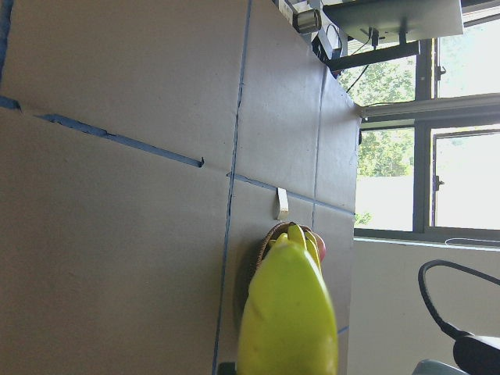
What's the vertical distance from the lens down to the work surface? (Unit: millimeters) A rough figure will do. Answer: 378 mm.
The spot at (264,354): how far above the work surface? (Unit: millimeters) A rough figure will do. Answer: 301 mm.
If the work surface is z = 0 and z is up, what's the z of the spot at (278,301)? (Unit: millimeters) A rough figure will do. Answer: 303 mm.
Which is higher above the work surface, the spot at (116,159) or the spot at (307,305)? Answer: The spot at (307,305).
